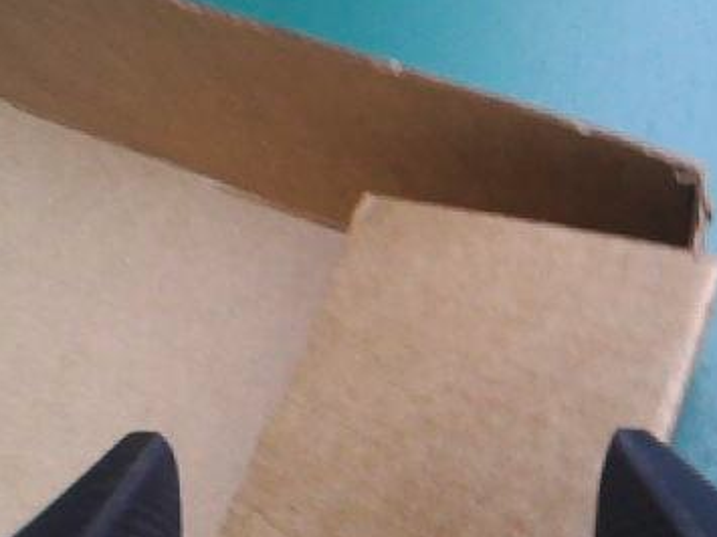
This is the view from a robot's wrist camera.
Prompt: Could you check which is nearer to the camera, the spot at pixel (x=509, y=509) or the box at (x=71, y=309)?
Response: The spot at pixel (x=509, y=509)

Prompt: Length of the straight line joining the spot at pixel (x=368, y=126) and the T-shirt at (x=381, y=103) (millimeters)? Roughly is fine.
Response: No T-shirt visible

